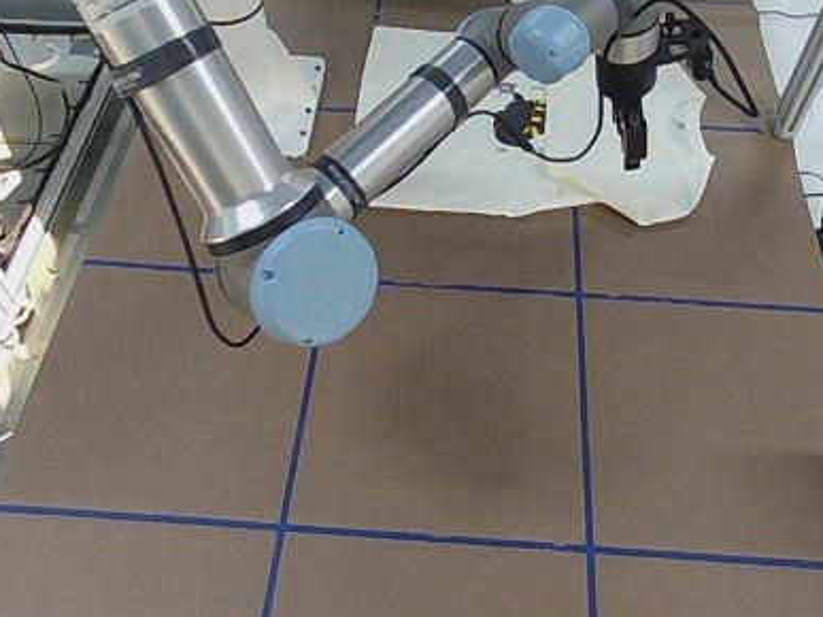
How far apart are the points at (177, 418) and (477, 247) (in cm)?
53.7
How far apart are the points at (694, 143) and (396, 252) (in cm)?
59.5
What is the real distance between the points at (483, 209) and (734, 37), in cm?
72.7
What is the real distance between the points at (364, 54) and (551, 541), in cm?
102.7
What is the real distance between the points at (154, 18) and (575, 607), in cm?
79.6
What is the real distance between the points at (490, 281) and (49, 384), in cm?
67.7
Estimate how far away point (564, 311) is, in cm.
122.4
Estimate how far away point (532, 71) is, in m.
0.836
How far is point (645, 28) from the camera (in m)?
0.880
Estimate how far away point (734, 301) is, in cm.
123.4
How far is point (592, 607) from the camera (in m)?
0.966
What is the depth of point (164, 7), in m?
0.598
